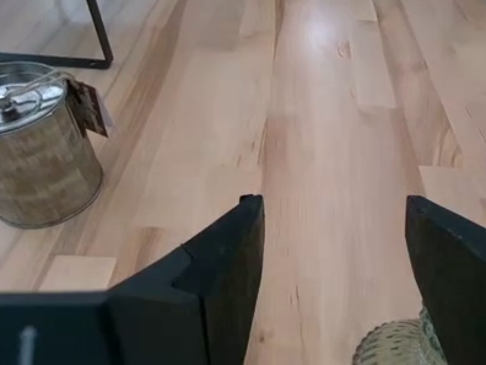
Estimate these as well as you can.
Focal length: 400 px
Input: Across and up/down, how far is the olive holder at (x=404, y=344) from where the TCP is pointing, in m?
Output: 0.050 m to the right and 0.133 m down.
Input: Ignoring left-right and up-down, how far ahead of the fingers along the tool axis is the olive holder at (x=404, y=344), in m?
Output: 0.084 m.
